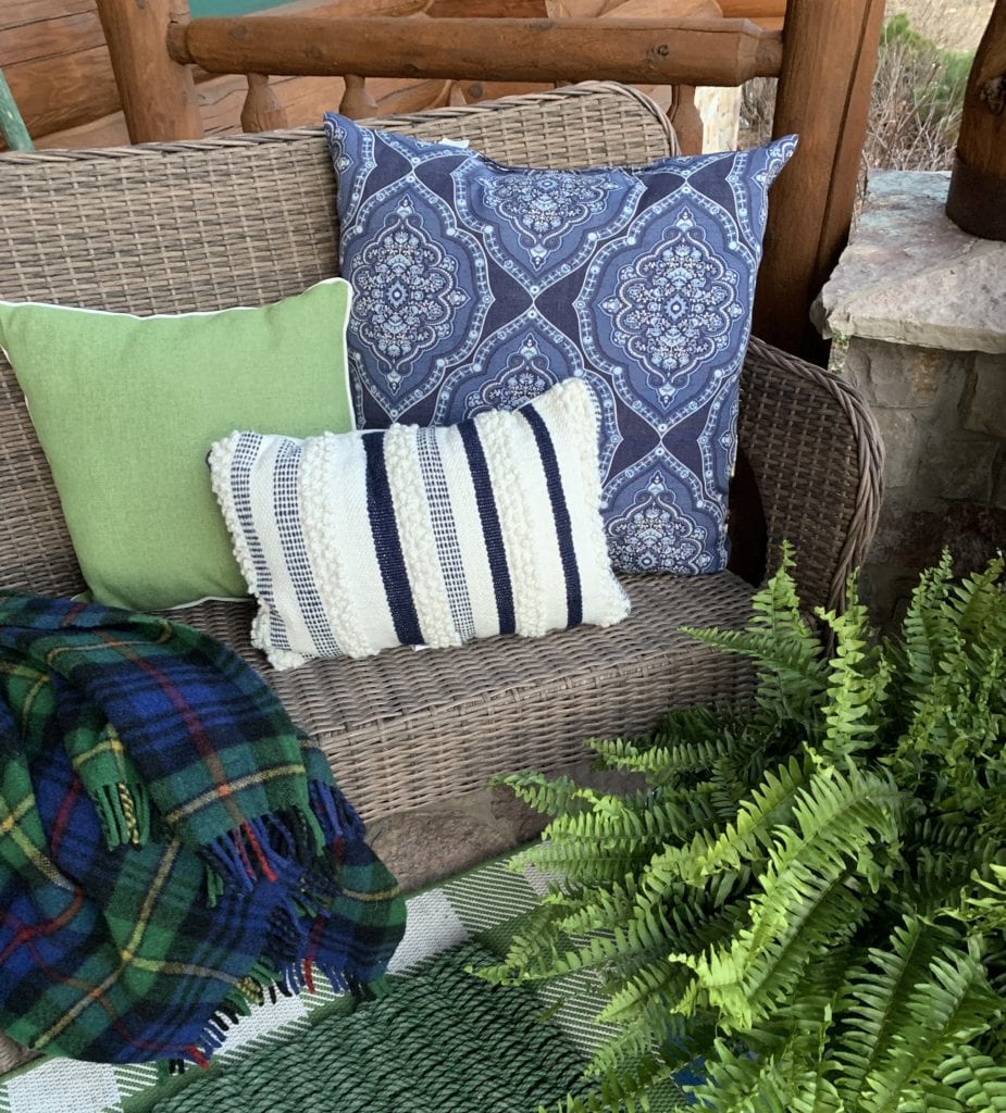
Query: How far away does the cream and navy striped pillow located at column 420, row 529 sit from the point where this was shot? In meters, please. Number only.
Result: 1.935
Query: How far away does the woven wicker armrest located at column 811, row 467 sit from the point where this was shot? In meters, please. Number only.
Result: 2.087
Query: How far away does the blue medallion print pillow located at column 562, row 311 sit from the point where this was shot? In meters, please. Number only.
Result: 2.072
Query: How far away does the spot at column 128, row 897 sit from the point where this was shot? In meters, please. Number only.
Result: 1.843
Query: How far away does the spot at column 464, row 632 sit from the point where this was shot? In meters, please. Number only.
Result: 2.005
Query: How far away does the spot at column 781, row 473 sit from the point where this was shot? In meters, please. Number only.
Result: 2.133
